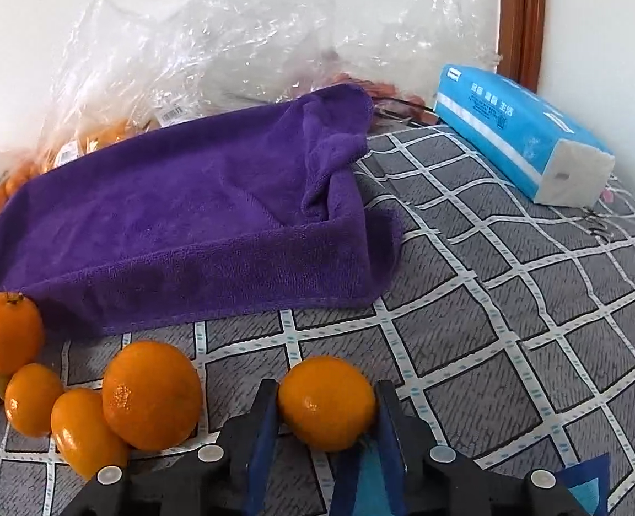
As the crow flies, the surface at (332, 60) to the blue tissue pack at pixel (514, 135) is 20.6 cm.
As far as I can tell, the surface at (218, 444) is 7.6 cm from the camera.
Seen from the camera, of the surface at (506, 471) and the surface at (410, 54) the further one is the surface at (410, 54).
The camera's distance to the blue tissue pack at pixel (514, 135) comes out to 20.3 cm.
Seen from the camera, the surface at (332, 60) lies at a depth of 31.7 cm.
